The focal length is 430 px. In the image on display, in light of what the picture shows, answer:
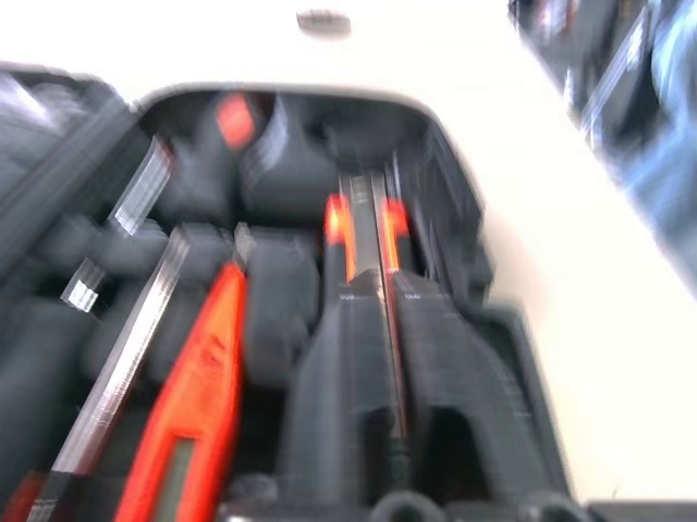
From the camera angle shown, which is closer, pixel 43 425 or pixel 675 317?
pixel 43 425

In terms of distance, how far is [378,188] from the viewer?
0.133 m

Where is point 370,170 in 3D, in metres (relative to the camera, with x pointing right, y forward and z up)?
(0.008, 0.141, 0.031)

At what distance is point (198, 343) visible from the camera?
3.51 inches

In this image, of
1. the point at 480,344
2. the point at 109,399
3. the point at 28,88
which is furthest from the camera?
the point at 28,88

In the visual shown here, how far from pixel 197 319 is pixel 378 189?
0.216ft

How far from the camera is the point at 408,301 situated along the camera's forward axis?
0.074m

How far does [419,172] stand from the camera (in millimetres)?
135

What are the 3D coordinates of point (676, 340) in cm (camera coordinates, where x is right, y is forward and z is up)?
(12.3, 15.8, -2.8)

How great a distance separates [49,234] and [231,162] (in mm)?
58

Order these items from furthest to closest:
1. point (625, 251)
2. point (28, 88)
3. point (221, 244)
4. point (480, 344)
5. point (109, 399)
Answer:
point (625, 251), point (28, 88), point (221, 244), point (109, 399), point (480, 344)

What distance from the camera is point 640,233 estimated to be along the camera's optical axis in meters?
0.207

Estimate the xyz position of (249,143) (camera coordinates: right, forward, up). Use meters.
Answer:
(-0.034, 0.151, 0.043)

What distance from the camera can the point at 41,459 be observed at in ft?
0.256

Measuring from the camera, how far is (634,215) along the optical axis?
218 mm

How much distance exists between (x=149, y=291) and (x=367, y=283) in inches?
2.23

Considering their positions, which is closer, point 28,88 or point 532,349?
point 532,349

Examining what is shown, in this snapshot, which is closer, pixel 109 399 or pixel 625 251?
pixel 109 399

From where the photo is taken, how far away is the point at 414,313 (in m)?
0.071

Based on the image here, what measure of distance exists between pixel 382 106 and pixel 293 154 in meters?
0.044

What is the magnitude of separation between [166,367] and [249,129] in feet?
0.309

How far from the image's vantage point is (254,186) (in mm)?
136

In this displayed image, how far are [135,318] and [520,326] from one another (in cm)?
8.9
